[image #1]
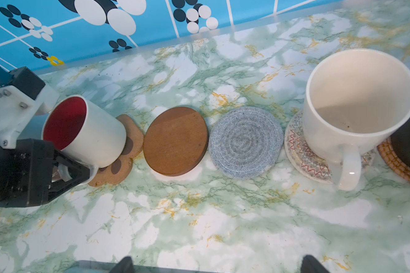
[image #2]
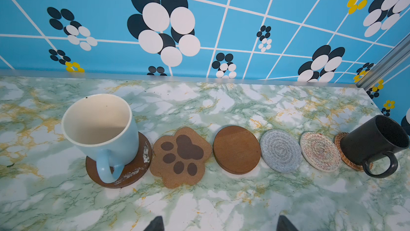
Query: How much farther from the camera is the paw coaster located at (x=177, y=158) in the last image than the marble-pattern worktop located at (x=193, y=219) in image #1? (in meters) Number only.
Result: 0.054
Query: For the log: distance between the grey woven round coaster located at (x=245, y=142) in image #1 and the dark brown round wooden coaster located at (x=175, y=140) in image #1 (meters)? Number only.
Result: 0.109
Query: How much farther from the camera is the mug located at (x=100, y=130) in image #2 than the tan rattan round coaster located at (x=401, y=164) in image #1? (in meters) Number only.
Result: 0.040
